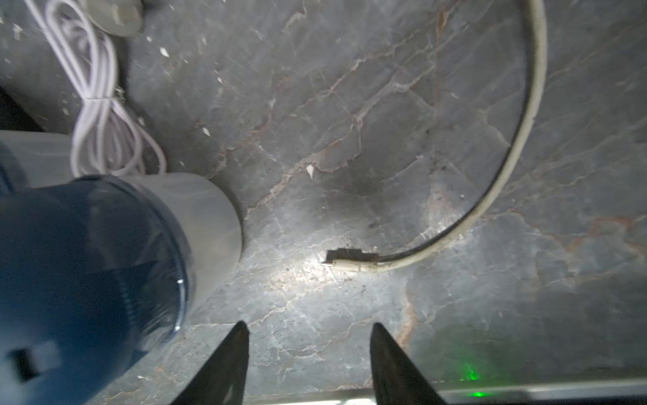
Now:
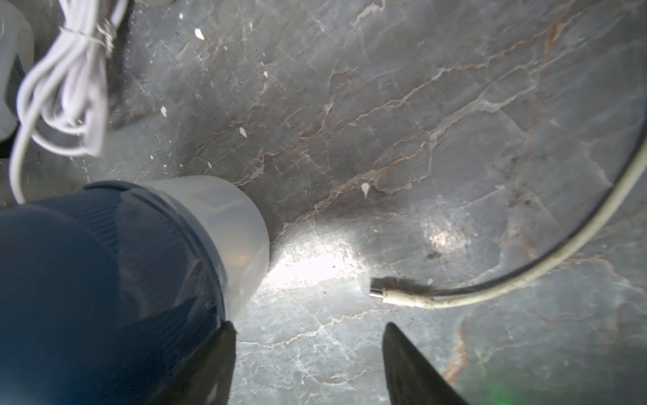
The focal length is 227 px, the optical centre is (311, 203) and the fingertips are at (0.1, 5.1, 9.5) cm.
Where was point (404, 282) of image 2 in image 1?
[352, 252]
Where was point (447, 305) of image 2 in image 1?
[387, 268]
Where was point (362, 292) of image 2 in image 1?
[319, 265]
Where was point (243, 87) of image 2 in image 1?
[202, 93]
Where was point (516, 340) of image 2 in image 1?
[455, 296]
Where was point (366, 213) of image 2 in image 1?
[314, 192]
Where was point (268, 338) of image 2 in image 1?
[244, 318]
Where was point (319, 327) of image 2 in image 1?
[286, 303]
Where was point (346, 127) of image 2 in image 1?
[289, 118]
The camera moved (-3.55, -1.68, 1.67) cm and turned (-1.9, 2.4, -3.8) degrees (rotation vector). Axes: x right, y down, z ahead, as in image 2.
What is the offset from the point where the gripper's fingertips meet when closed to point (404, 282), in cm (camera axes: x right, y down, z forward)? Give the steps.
Match in image 1: (352, 252)
Lens distortion: small
Without the rotation = (352, 252) rotated by (1.9, -2.4, 3.8) degrees = (339, 246)
Shift in x = 339 − 404 = -65 px
Pixels from centre = 339 − 311 = 28 px
Depth = (focal length × move right − pixels from centre × move ahead) / shift = (227 × (-3.55) − 28 × 1.67) / (-65) = (-805.85 − 46.76) / (-65) = -852.61 / (-65) = 13.1 cm
Right of the camera ≈ 5.3 cm
Down from the camera ≈ 4.3 cm
From the fingertips = (right, down, depth) − fingertips = (5.3, 4.3, 13.1) − (0.1, 5.1, 9.5) = (5.2, -0.8, 3.6) cm
Between the fingers? no
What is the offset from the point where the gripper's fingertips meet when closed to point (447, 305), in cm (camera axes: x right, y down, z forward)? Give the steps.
Match in image 1: (387, 268)
Lens distortion: small
Without the rotation = (387, 268) rotated by (1.9, -2.4, 3.8) degrees = (372, 264)
Shift in x = 372 − 447 = -75 px
Pixels from centre = 372 − 311 = 61 px
Depth = (focal length × move right − pixels from centre × move ahead) / shift = (227 × (-3.55) − 61 × 1.67) / (-75) = (-805.85 − 101.87) / (-75) = -907.72 / (-75) = 12.1 cm
Right of the camera ≈ 7.2 cm
Down from the camera ≈ 5.1 cm
From the fingertips = (right, down, depth) − fingertips = (7.2, 5.1, 12.1) − (0.1, 5.1, 9.5) = (7.1, 0.0, 2.6) cm
Between the fingers? no
